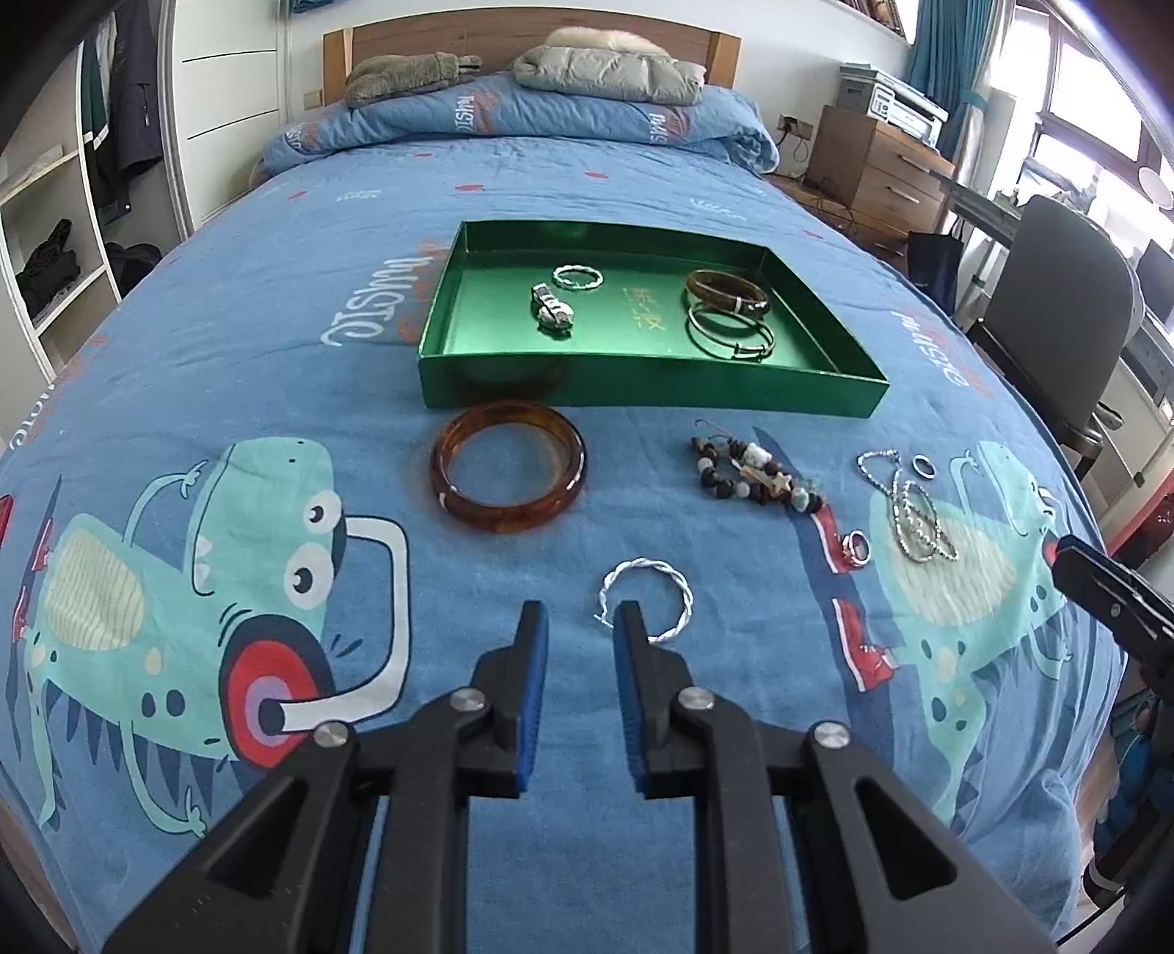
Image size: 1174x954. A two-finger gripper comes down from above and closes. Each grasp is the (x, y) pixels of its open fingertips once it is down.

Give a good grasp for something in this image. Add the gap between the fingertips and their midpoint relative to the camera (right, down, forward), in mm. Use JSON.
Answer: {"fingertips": [[519, 301], [580, 332]], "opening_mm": 58, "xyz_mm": [-22, -123, 293]}

